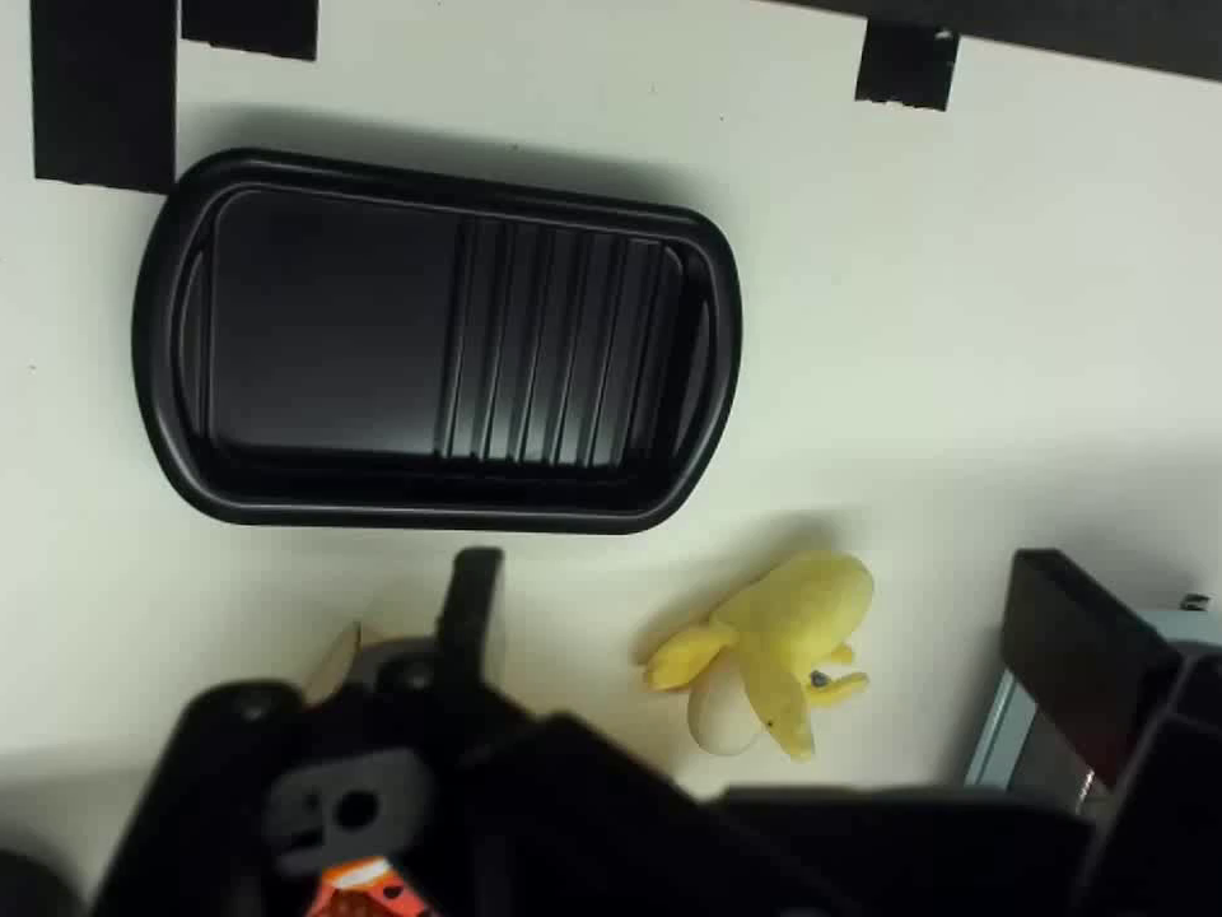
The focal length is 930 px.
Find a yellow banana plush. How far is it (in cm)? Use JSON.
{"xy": [789, 619], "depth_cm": 47.0}
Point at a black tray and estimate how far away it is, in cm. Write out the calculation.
Position in the image: (439, 348)
Endpoints: (133, 320), (728, 404)
Span in pixels = sqrt((728 - 133)^2 + (404 - 320)^2) = 601 px
True span: about 26.2 cm
Distance = focal length * true span / span in pixels = 930 * 26.2 / 601 = 40.5 cm
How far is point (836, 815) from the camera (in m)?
0.093
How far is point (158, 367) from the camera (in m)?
0.371
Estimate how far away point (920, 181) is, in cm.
45.9
